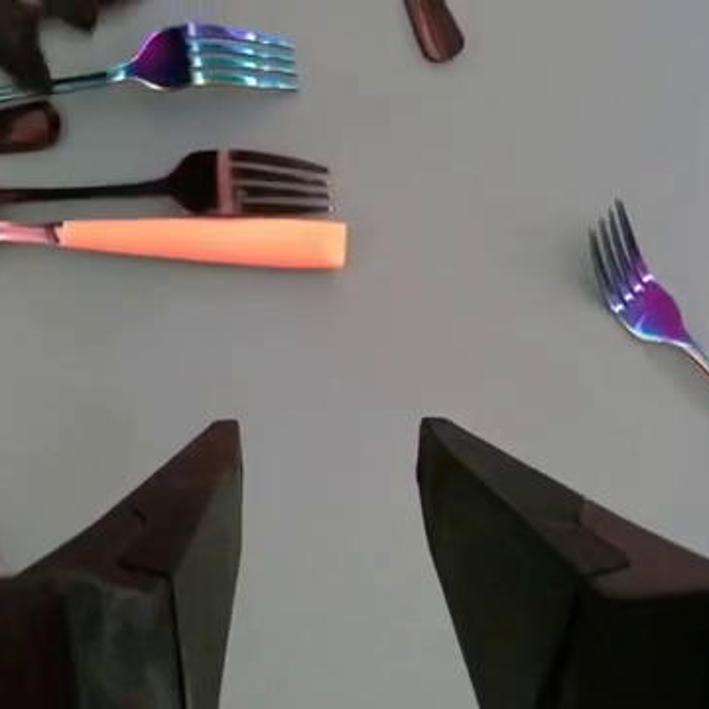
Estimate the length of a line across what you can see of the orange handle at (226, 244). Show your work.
True span: about 11.2 cm
Endpoints: (60, 244), (345, 244)
Apparent span = 345 - 60 = 285 px
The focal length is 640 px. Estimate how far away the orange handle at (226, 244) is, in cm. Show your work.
Distance = focal length * true span / apparent span = 640 * 11.2 / 285 = 25.2 cm
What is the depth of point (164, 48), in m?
0.25
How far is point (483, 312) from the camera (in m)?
0.27
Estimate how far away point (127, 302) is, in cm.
25.8
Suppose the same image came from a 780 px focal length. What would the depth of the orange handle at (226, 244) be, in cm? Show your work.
Distance = focal length * true span / apparent span = 780 * 11.2 / 285 = 30.7 cm
